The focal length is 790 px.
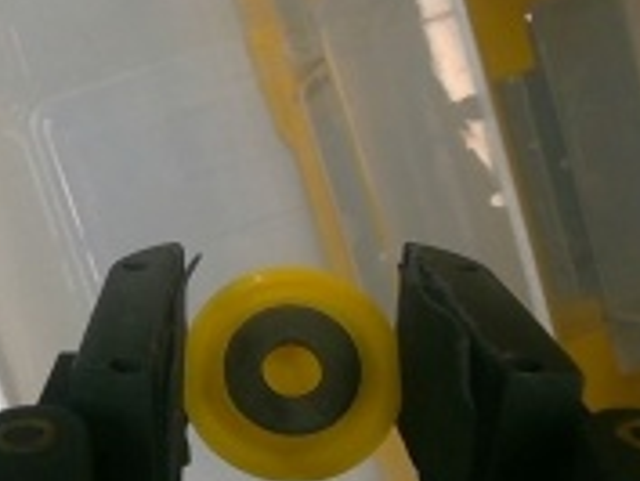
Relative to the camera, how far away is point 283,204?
1.282 ft

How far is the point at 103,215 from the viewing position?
37.3 centimetres

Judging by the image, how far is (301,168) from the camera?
387mm

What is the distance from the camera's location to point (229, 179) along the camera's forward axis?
38.5 centimetres

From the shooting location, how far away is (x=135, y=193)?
14.83 inches

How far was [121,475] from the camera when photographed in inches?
2.94

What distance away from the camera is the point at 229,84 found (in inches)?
15.10

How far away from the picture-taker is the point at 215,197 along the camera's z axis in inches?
15.12
